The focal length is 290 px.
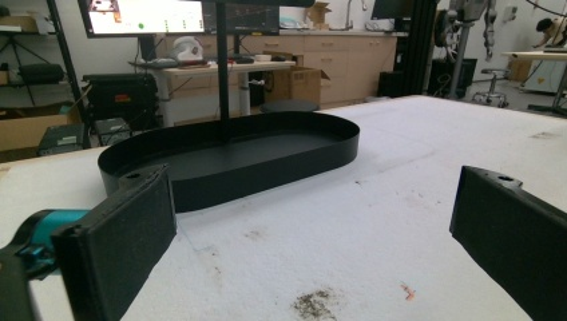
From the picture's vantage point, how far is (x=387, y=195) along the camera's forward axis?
26.9 cm

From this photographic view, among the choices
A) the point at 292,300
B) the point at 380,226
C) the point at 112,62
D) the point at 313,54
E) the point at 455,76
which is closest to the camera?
the point at 292,300

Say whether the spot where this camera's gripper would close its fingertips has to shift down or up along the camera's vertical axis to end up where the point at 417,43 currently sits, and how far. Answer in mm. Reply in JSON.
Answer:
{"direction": "up", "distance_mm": 604}

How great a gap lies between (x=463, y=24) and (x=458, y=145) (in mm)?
3434

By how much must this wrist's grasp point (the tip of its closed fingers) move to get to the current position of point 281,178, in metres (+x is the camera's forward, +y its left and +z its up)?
(0.168, 0.012, -0.010)

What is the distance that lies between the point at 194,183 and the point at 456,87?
4.158 metres

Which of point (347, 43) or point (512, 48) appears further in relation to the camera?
point (512, 48)

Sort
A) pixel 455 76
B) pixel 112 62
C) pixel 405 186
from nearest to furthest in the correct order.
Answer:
pixel 405 186 < pixel 112 62 < pixel 455 76

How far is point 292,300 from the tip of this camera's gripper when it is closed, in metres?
0.086

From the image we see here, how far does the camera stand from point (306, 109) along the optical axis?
1.409 m

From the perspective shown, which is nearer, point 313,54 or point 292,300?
point 292,300

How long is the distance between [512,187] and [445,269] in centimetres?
13.6

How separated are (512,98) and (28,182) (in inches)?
184.34

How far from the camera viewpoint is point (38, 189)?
27.9 cm

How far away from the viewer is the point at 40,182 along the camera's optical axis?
0.959 ft

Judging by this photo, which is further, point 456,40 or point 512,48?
point 512,48

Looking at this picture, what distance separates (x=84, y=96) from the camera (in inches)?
87.17

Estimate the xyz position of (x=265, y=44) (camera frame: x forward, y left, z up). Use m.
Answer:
(2.656, 0.167, 1.061)

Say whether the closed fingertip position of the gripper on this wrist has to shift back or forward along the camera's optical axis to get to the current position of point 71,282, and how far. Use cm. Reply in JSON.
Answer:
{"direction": "back", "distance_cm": 6.1}

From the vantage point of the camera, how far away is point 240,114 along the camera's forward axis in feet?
7.164

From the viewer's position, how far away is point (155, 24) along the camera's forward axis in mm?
1498

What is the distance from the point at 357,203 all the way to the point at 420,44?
149.9 centimetres

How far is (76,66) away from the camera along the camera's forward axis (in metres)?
2.427

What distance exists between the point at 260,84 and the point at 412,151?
2216mm

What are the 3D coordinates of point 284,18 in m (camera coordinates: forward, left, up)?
(2.826, -0.005, 1.392)

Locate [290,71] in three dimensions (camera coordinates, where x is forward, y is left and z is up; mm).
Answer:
(2293, -57, 703)

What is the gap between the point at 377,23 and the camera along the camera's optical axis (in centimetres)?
333.8
